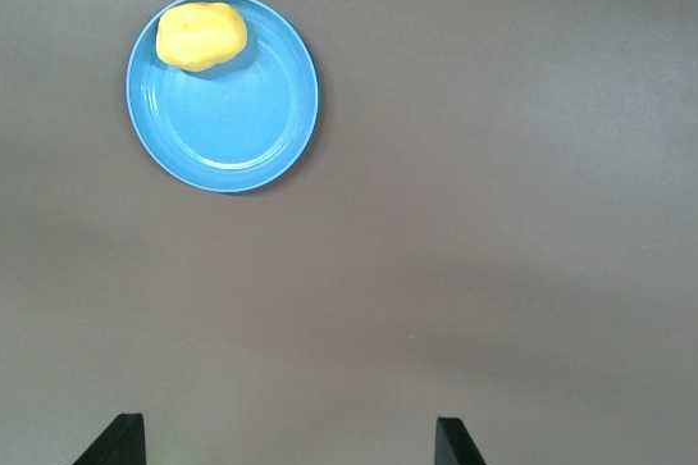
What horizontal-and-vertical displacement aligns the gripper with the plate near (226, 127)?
9.5 centimeters to the left, 14.6 centimeters up

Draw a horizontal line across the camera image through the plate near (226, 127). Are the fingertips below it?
yes

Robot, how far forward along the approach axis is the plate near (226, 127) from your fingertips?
39.3 centimeters

